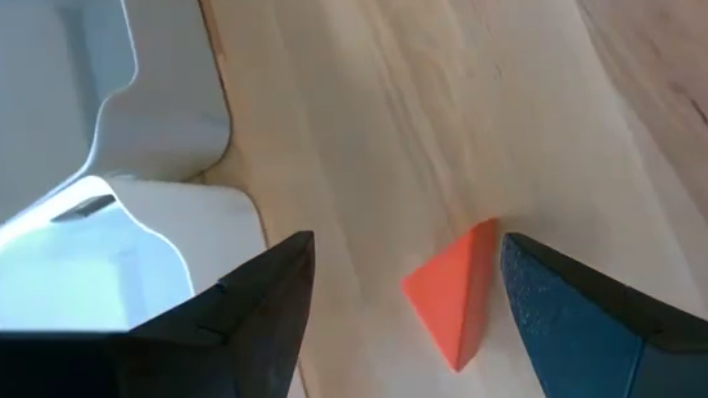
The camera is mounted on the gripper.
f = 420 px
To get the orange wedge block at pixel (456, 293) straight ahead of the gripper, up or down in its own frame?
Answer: down
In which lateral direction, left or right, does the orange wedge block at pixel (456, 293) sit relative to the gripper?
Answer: right
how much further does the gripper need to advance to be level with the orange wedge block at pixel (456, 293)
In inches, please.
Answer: roughly 1.3 inches
